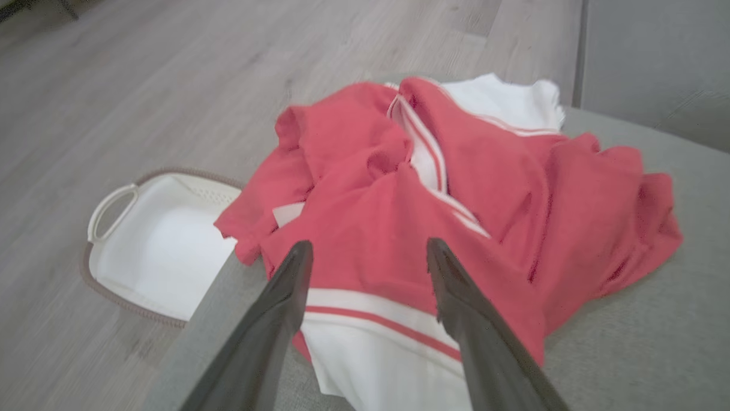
Give me the range from the camera to the pale wood floor seen at x=135, y=83. (in centimeters) Leave out the unit. Answer: 94.9
Measure the white laundry basket seen at x=159, y=252 to the pale wood floor seen at x=135, y=83, straight line. (in centimeters) Leave out the unit. Answer: 73.9
What's the camera depth reading for the white laundry basket seen at x=159, y=252 (centimeters)? Leave out the unit. Answer: 52.7
Where along the depth axis is the spot at x=663, y=267, counting from the camera (centimeters)? Leave out the unit. Answer: 18.5
